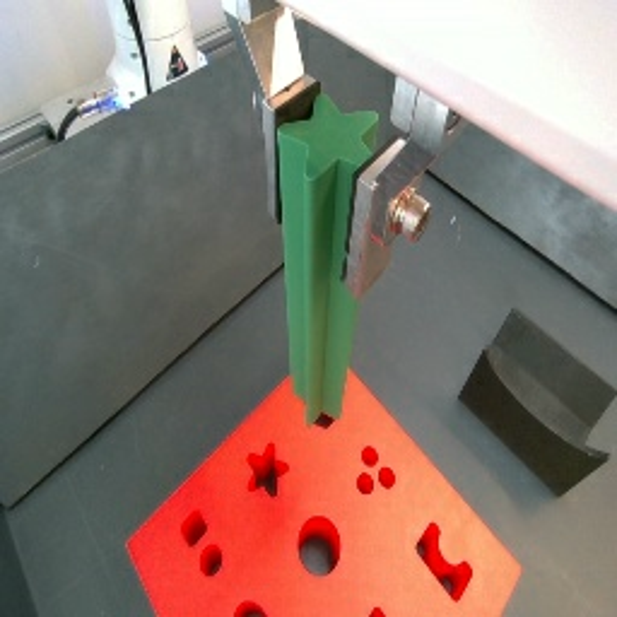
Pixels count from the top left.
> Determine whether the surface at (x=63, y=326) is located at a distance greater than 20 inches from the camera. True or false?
false
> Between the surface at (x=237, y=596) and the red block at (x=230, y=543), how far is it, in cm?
~3.0 centimetres
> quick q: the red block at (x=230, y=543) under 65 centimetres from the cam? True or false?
true
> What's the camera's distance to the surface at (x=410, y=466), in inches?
~13.3 inches
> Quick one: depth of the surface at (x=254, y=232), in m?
~0.483 metres
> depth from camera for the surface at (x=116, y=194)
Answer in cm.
~39.7 centimetres
